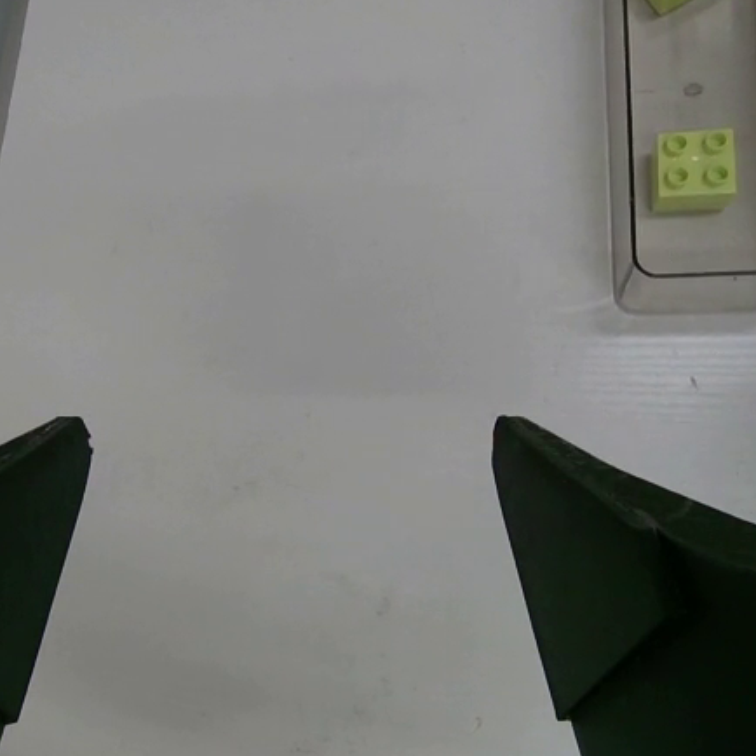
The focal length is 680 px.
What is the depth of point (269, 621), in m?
0.34
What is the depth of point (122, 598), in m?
0.37
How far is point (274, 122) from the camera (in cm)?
40.0
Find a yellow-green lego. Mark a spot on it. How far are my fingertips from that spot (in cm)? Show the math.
Where the fingertips would meet: pixel (284, 430), depth: about 14.9 cm
Yellow-green lego: pixel (695, 162), depth: about 30.6 cm
Ahead = object depth - fingertip depth = 30.6 - 14.9 = 15.7 cm
Right of the fingertips: about 18.0 cm
Down from the fingertips: about -10.4 cm
Distance = sqrt(ahead^2 + right^2 + down^2) = sqrt(15.7^2 + 18.0^2 + (-10.4)^2) = 26.1 cm
